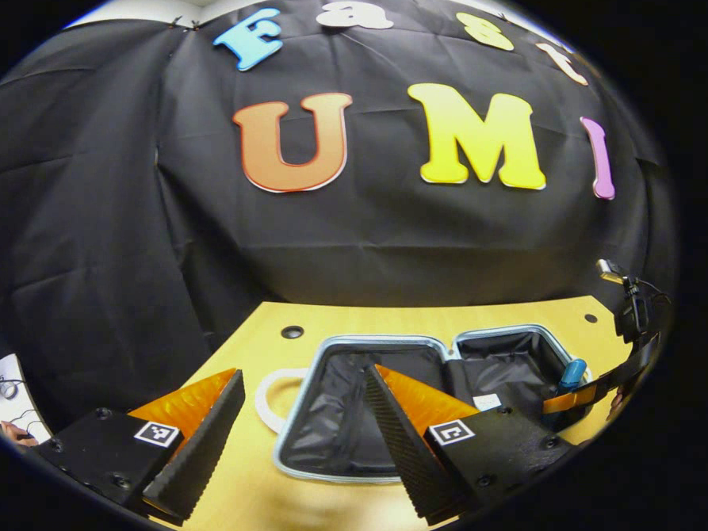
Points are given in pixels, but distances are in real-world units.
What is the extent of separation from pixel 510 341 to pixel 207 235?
0.765m

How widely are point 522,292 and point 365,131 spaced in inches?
24.57

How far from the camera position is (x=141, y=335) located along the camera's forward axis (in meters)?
0.459

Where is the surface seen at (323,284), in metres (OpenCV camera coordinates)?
(-0.075, 0.056, 0.627)

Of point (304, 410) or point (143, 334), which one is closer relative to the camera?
point (304, 410)

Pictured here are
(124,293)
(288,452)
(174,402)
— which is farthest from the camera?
(124,293)

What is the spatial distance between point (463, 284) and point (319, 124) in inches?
22.15

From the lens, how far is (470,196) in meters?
0.524

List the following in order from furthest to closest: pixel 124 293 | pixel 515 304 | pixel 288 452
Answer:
1. pixel 515 304
2. pixel 124 293
3. pixel 288 452

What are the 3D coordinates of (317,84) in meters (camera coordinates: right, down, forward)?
(-0.064, -0.510, 0.465)

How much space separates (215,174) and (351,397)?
0.632 m

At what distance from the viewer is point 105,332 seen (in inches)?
14.58

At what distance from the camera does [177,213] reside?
21.24 inches

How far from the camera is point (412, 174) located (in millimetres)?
522

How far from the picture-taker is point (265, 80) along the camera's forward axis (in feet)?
1.516

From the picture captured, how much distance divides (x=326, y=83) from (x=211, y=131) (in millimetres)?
336

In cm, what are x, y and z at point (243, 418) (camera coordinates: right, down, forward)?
(-14.3, 24.8, 26.5)

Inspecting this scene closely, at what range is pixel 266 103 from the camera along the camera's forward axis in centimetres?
48.5

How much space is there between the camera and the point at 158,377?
48.4 centimetres

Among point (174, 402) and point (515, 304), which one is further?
point (515, 304)

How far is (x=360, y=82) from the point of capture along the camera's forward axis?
45.8 centimetres

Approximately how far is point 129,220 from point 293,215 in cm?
42.9
